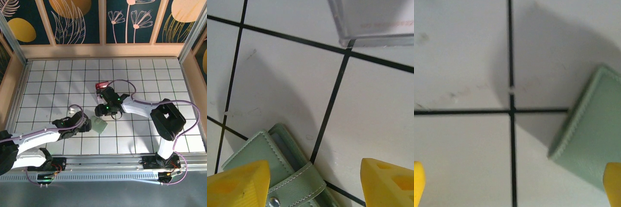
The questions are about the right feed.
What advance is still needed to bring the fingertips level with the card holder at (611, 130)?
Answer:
3.5 cm
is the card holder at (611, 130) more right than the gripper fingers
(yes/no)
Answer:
yes
